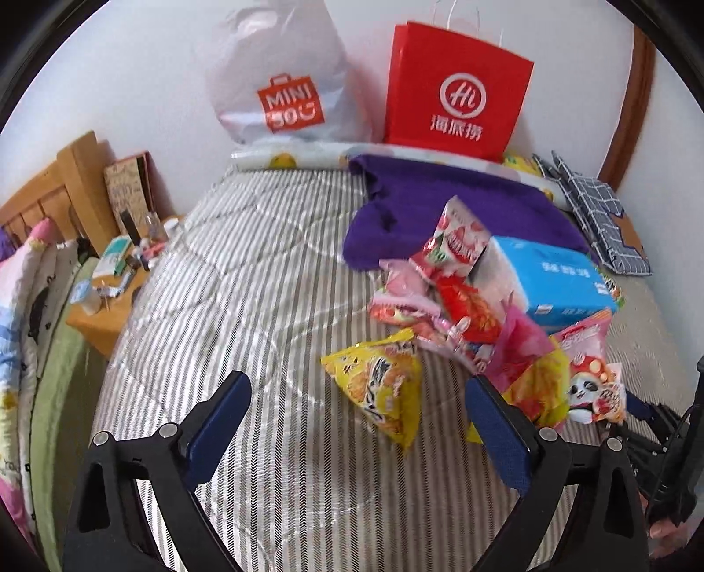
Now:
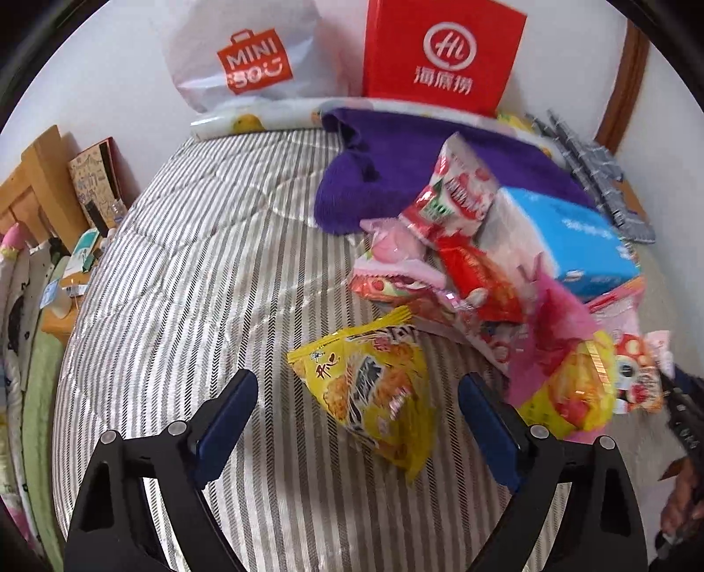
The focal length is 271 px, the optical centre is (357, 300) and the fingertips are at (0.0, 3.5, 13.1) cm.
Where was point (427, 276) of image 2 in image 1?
[427, 307]
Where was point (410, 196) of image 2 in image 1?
[419, 243]
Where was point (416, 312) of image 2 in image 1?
[417, 333]
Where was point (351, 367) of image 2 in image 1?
[369, 365]
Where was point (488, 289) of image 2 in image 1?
[473, 318]
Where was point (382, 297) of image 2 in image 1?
[393, 321]
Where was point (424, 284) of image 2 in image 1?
[424, 313]
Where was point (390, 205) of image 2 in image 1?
[402, 248]
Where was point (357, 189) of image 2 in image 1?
[377, 235]
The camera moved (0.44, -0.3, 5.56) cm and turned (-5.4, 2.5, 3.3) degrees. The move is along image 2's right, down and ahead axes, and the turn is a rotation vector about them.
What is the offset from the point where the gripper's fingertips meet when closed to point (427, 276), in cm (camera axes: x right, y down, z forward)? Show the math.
Match in image 1: (427, 307)
Lens distortion: small
With the camera's turn undone = (427, 307) rotated by (5.4, -2.5, -3.3) degrees = (414, 278)
Disparity in x = 414 - 427 = -13 px
Pixels from centre = 414 - 357 = 57 px
Depth = (focal length * move right - pixels from centre * move ahead) / disparity = (271 * 0.44 - 57 * 5.56) / (-13) = (119.24 - 316.92) / (-13) = -197.68 / (-13) = 15.2 cm
Right of the camera = (x - centre x) * depth / focal length = (427 - 357) * 15.2 / 271 = 3.9 cm
Down from the camera = (y - centre y) * depth / focal length = (276 - 300) * 15.2 / 271 = -1.3 cm
From the fingertips = (right, down, depth) - fingertips = (3.9, -1.3, 15.2) - (0.0, 3.5, 13.1) = (3.9, -4.8, 2.1) cm
Between the fingers? no
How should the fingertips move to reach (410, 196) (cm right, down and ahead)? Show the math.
Match in image 1: (419, 243)
Lens distortion: too large to triangulate
Depth by eye ~ 18.1 cm
Right of the camera ~ 3.8 cm
Down from the camera ~ -7.4 cm
From the fingertips = (right, down, depth) - fingertips = (3.8, -7.4, 18.1) - (0.0, 3.5, 13.1) = (3.8, -10.9, 5.0) cm
Between the fingers? no
